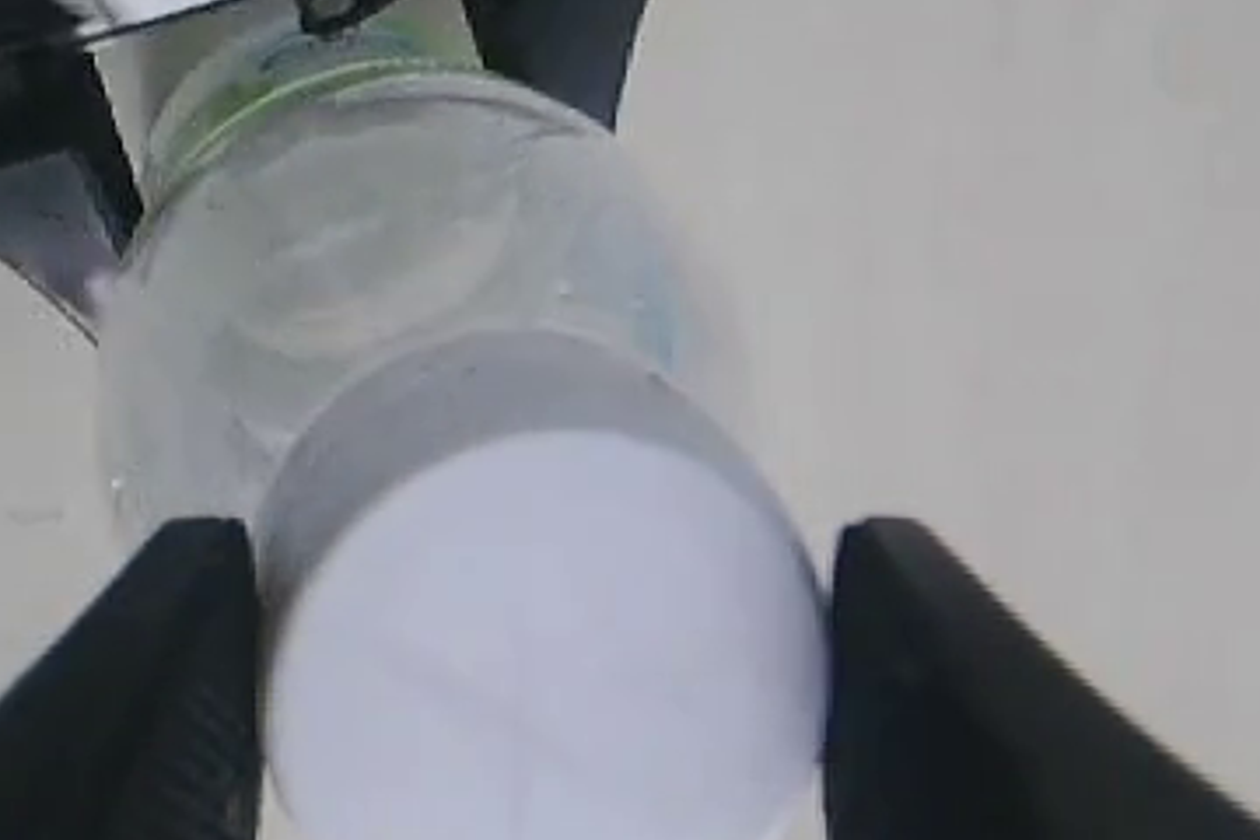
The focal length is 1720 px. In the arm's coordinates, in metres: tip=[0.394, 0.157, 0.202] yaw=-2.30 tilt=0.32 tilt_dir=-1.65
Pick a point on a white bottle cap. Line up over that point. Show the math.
White bottle cap: pixel (533, 663)
Going straight down, the gripper lands at: (222, 153)
Gap right in the picture ≈ -0.007 m, ignoring height (the point only appears right of the landing spot because of the viewpoint)
Gap up in the picture ≈ 0.009 m, ignoring height (the point only appears below the landing spot because of the viewpoint)
Picture right, in the arm's axes = (cos(yaw), sin(yaw)) = (cos(-2.30), sin(-2.30)) = (-0.666, -0.746)
Picture up, in the arm's axes = (-sin(yaw), cos(yaw)) = (0.746, -0.666)
Move = gap right × picture right + gap up × picture up = -0.007 × (-0.666, -0.746) + 0.009 × (0.746, -0.666) = (0.011, -0.001) m
Goal = tip + move = (0.394, 0.157) + (0.011, -0.001) = (0.405, 0.156) m
Distance to move = √(0.011² + (-0.001)²) = 0.011 m
Lined up before the move (within 0.02 m)? 0.011 < 0.02, so yes
